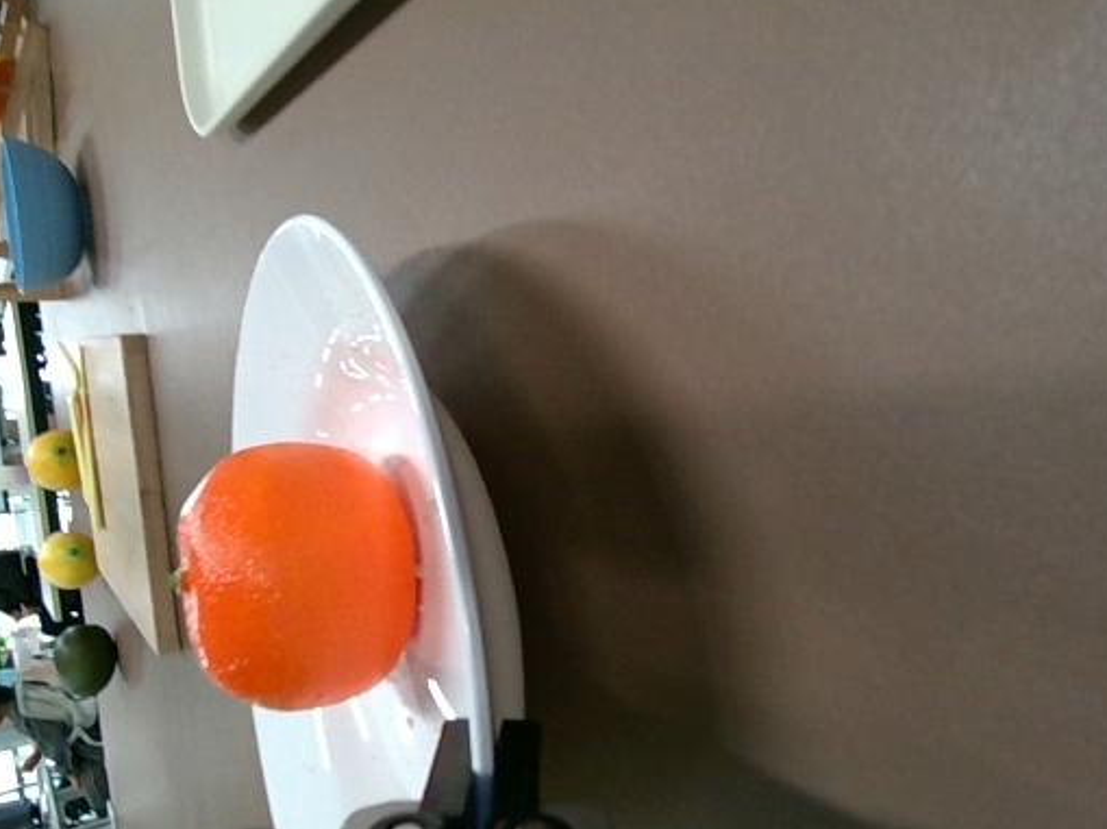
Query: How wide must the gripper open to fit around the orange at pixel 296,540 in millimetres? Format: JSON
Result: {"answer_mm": 56}
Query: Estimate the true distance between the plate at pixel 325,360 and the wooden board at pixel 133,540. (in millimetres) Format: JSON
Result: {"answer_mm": 499}
